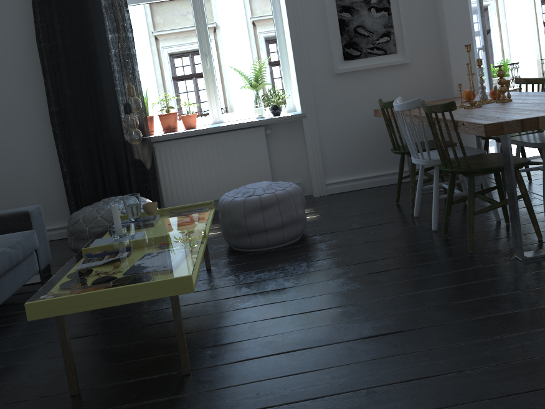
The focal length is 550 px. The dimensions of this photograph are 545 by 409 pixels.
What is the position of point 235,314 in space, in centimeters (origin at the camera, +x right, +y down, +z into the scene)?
(-18, 51, 270)

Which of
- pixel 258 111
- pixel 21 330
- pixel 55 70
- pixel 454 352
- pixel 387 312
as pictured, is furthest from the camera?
pixel 258 111

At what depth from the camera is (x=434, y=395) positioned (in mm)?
1813

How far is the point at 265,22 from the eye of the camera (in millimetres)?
5138

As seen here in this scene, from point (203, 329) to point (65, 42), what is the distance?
9.99ft

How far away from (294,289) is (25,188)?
3.06 metres

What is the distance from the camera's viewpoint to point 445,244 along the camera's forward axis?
318cm

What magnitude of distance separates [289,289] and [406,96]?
2.66 meters

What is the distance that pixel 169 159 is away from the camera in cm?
490

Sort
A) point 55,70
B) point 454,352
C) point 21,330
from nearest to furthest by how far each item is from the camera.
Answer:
point 454,352 < point 21,330 < point 55,70

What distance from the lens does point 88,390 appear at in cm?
223

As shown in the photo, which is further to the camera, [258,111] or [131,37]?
[258,111]

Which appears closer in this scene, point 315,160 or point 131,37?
point 131,37

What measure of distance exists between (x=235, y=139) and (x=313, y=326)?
274 centimetres

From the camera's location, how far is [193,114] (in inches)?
196

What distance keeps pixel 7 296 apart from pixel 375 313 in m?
2.08

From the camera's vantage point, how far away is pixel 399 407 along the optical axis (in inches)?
70.3

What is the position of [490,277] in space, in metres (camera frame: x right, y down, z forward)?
(1.03, 0.34, 2.63)

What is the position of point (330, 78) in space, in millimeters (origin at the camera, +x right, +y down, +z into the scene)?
(518, -1126, 4799)

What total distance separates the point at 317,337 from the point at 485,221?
1.68m

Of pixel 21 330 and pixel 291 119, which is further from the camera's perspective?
pixel 291 119

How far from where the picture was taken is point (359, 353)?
215 centimetres

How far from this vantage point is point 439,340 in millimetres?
2136
